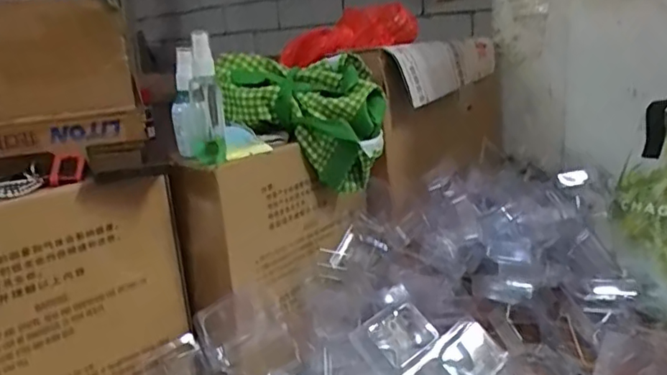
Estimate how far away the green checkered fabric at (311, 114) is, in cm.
72.6
